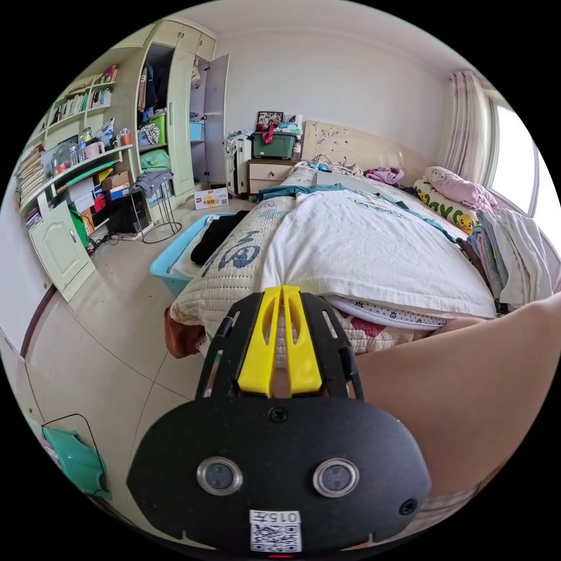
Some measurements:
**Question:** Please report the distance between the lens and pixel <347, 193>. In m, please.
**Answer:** Measured from the camera, pixel <347, 193> is 0.538 meters away.

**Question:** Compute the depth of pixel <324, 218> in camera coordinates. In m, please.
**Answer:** Pixel <324, 218> has a depth from the camera of 0.302 meters.

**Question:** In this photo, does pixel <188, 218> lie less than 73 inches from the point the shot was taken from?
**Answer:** yes

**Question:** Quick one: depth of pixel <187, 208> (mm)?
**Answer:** From where the picture was taken, pixel <187, 208> is about 1617 millimeters away.

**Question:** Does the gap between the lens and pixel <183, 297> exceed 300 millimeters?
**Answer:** no

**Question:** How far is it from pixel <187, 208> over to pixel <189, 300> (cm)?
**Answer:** The 3D distance between pixel <187, 208> and pixel <189, 300> comes to 194.2 centimeters.

